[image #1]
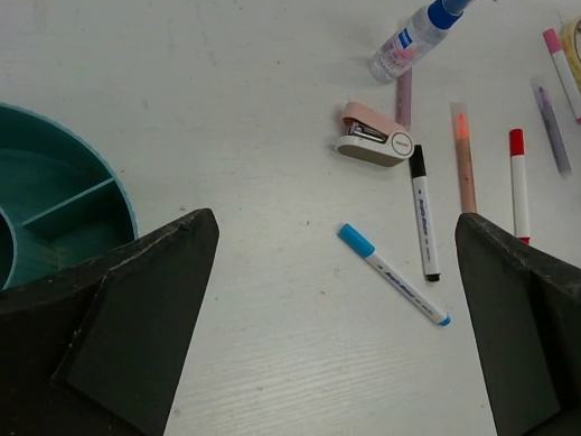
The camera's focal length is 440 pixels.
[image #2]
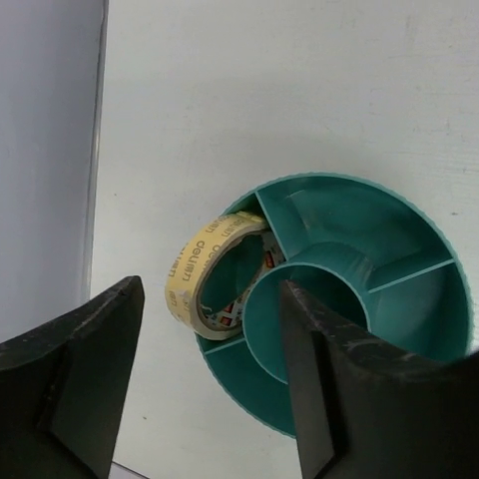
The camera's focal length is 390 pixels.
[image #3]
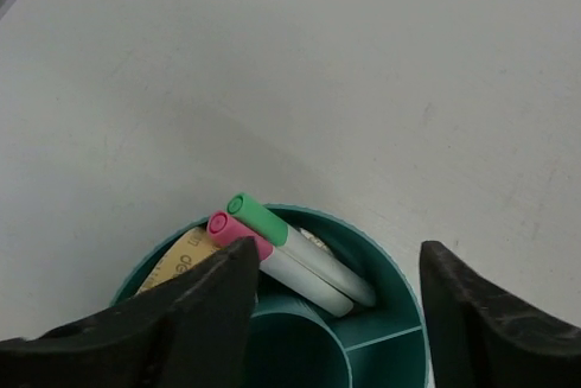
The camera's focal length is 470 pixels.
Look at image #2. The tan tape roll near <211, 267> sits 5.0 cm from the gripper's fingertips.
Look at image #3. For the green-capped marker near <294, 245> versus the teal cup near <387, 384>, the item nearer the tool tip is the green-capped marker.
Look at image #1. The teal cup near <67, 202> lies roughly 14.6 cm from the fingertips.
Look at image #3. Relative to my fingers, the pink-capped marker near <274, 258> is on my left.
